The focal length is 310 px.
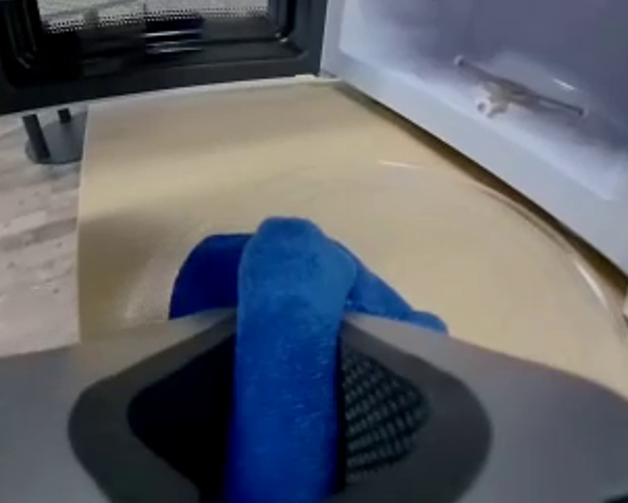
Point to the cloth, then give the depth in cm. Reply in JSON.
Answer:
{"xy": [290, 339], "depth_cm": 9.5}

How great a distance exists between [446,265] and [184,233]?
0.480ft

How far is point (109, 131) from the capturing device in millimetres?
217

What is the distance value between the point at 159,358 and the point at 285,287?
0.039 meters

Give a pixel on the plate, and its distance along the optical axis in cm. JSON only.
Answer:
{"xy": [487, 225], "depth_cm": 20.0}

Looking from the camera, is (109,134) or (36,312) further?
(36,312)

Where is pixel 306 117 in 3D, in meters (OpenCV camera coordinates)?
(-0.005, -0.120, 0.266)

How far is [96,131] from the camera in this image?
215 mm

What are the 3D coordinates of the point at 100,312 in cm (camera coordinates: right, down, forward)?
(-9.6, 3.3, 13.1)

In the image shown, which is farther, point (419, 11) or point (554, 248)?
point (419, 11)

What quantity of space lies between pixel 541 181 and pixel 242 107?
252 mm

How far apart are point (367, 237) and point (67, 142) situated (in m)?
1.828

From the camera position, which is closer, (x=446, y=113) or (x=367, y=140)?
(x=446, y=113)

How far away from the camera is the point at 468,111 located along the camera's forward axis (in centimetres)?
22.1

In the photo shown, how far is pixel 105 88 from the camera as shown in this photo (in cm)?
21.9

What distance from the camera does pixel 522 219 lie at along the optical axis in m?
0.205

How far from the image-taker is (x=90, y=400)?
0.056m

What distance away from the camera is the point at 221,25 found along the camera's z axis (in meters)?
0.237

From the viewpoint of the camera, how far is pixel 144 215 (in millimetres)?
170
